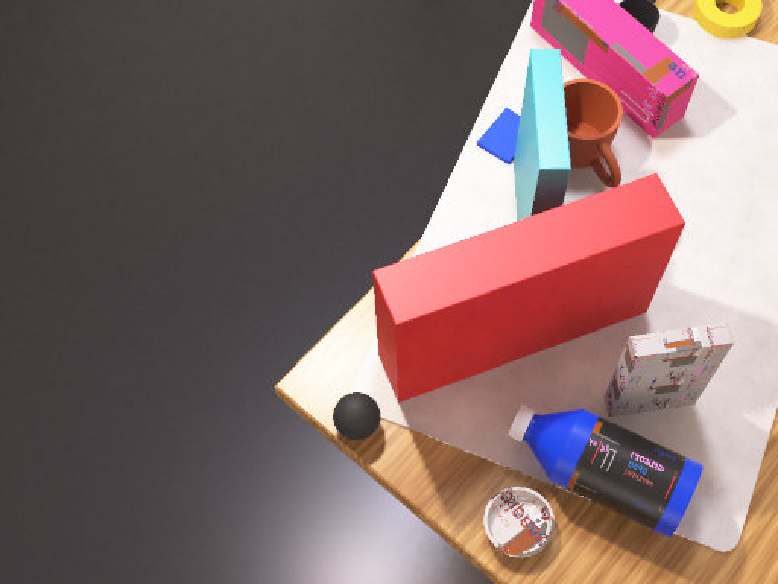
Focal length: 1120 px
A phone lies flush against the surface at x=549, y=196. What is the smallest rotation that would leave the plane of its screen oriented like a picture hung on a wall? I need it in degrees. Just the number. 0
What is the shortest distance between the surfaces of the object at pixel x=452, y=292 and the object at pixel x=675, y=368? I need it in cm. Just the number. 6.3
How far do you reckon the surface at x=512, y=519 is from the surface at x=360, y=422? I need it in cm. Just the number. 15.7
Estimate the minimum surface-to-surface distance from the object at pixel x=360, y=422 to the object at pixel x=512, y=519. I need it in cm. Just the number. 11.7
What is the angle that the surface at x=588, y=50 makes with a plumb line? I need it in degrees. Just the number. 0
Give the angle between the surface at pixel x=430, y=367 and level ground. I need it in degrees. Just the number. 90
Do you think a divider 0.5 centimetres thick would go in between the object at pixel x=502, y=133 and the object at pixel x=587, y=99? Yes
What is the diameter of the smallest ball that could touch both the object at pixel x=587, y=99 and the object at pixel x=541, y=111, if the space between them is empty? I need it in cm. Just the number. 1.0
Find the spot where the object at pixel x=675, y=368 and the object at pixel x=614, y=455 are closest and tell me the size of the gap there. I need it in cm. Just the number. 1.9
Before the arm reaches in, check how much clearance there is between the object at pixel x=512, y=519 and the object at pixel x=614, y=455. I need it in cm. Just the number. 1.5
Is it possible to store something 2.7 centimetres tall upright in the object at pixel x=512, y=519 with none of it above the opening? No
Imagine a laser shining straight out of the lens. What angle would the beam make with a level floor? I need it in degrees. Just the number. 64
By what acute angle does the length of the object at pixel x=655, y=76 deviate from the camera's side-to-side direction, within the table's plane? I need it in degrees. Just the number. 51
